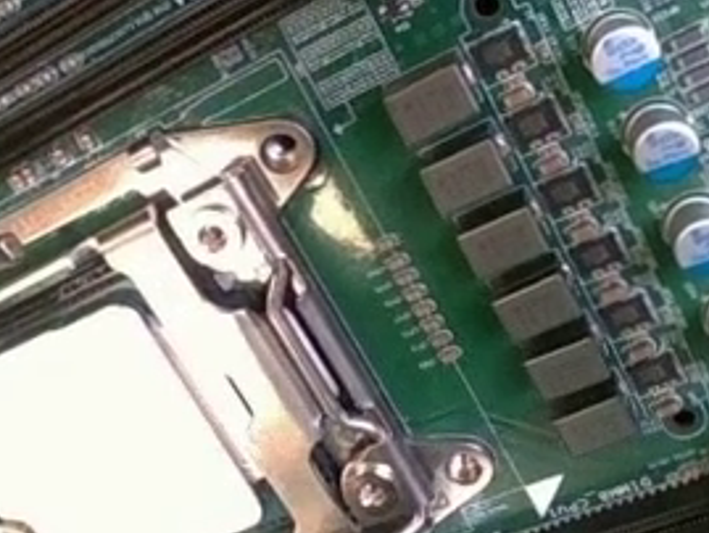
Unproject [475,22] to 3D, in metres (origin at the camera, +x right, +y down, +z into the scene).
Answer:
(0.015, -0.030, 0.132)

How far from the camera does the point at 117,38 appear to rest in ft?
0.446

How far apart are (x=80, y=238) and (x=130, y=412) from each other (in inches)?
1.06

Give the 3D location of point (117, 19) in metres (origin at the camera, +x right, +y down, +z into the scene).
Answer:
(-0.031, -0.032, 0.135)

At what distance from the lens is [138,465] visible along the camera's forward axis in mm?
156

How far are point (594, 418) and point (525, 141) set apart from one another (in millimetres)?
40

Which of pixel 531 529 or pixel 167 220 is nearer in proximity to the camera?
pixel 167 220

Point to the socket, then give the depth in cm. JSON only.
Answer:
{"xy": [301, 360], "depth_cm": 14.8}

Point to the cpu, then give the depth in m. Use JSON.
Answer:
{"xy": [101, 444], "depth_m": 0.155}

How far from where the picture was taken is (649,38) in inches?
4.81

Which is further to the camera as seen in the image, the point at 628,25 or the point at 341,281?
the point at 341,281

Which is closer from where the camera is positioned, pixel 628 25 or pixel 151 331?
pixel 628 25

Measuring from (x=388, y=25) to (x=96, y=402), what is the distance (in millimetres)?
69

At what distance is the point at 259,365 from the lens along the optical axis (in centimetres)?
14.7

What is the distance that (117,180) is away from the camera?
143 millimetres

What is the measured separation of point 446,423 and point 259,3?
67 millimetres

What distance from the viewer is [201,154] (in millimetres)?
141

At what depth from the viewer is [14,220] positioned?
5.82 inches

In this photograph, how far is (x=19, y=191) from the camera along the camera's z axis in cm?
14.6
